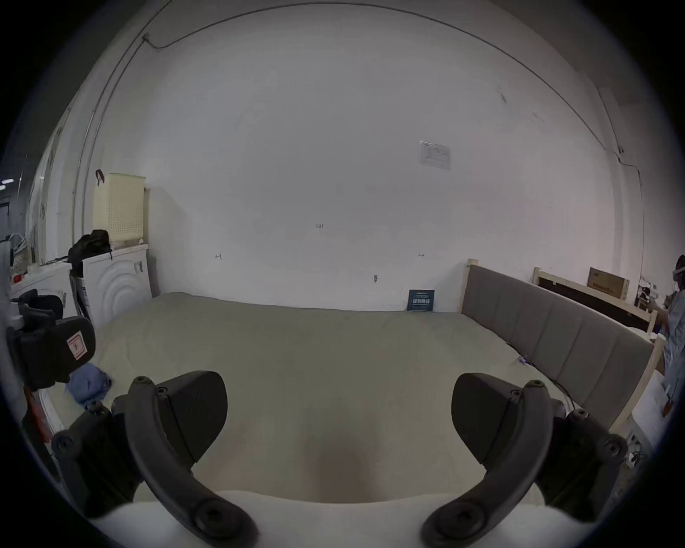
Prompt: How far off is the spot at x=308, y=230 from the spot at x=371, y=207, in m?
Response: That's roughly 0.372 meters.

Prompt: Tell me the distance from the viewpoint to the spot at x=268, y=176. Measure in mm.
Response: I'd estimate 1018 millimeters.

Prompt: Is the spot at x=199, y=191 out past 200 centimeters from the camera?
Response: no

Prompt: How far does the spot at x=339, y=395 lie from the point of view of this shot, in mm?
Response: Around 495 millimeters.

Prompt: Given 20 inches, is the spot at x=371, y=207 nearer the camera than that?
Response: no

